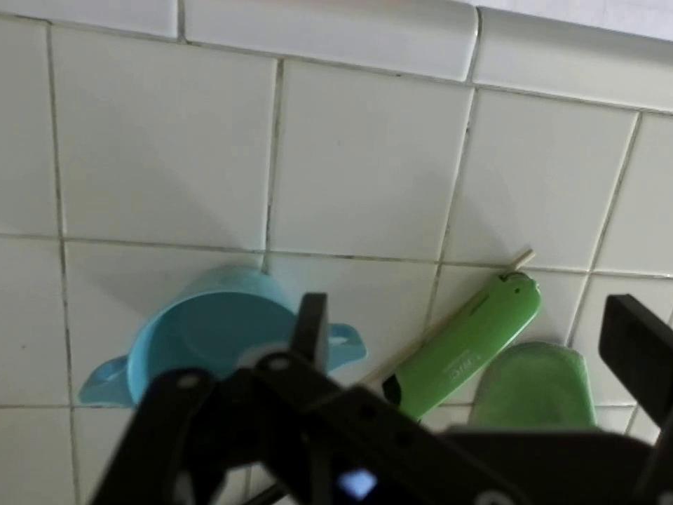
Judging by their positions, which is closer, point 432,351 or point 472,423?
point 432,351

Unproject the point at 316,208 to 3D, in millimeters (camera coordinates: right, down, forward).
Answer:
(-11, -26, 302)

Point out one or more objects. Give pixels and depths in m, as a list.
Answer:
- blue cup (209,326): 0.316 m

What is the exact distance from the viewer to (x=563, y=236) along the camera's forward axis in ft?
1.09

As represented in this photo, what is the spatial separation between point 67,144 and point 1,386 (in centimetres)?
15.4

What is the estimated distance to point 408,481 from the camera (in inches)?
2.91

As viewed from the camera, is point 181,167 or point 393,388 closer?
point 181,167

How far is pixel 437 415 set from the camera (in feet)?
1.23

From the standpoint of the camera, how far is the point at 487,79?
0.29m

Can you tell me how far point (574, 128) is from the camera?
11.99 inches

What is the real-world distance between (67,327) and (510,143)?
28.2 cm

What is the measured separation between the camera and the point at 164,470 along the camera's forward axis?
8.5 centimetres

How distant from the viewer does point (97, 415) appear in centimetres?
33.4

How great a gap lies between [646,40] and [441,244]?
172mm

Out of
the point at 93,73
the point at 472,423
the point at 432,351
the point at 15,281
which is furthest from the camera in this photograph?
the point at 472,423

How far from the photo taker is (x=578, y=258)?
339 millimetres

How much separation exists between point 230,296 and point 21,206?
11.8cm

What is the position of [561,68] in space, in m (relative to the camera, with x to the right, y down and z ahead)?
(0.130, -0.106, 0.289)
